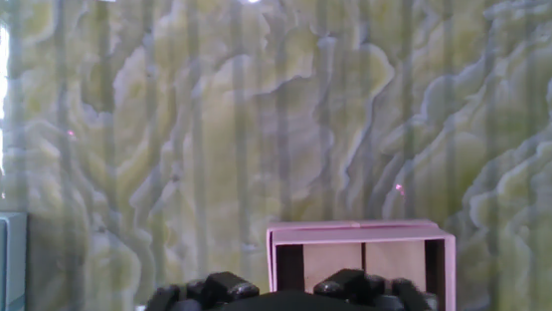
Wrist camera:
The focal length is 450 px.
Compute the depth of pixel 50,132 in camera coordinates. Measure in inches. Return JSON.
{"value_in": 16}
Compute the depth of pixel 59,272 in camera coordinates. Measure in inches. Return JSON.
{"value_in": 16}
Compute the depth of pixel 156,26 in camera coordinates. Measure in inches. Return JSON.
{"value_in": 16}
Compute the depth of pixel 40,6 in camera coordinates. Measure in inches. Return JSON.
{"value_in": 16}
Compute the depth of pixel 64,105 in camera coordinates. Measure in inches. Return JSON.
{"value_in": 16}
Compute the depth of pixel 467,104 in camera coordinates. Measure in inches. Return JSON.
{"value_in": 16}
